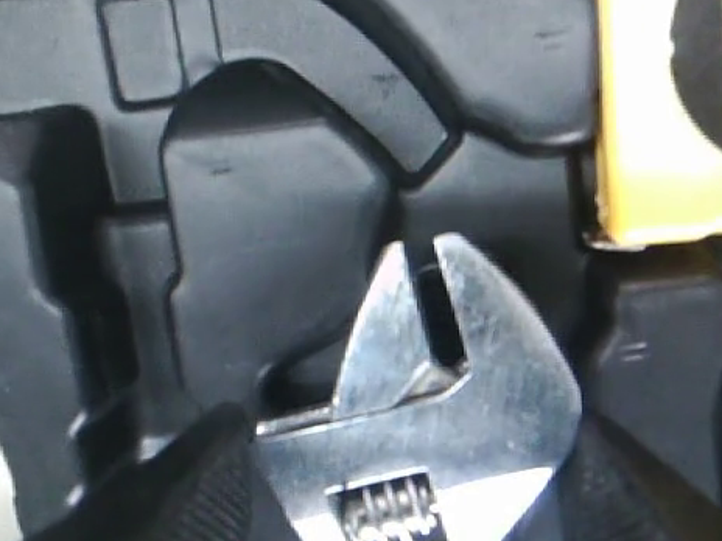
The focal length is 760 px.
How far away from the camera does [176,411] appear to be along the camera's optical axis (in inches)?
6.24

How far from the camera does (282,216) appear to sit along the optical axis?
0.13 metres

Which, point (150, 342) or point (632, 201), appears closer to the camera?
point (632, 201)

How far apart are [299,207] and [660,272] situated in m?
0.06

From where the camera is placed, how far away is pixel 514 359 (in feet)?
0.38

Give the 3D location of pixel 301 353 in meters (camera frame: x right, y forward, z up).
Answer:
(-0.011, 0.138, -0.015)

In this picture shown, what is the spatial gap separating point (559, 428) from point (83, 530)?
6.9 cm

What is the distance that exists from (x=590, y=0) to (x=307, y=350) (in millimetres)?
74

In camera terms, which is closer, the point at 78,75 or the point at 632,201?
the point at 632,201

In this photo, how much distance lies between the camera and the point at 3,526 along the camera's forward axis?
15.2 cm

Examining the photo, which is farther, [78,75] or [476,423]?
[78,75]

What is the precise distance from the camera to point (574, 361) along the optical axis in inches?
5.22

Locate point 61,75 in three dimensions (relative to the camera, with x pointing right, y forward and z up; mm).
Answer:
(-59, 155, 38)

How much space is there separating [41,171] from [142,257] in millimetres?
25

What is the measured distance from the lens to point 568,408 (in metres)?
0.12

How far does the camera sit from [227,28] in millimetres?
150

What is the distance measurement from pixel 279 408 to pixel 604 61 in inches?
3.22

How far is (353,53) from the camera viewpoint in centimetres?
14.8

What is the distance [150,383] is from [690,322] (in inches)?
4.05

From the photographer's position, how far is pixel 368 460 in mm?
96

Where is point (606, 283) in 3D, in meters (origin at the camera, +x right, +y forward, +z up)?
(0.042, 0.129, -0.002)
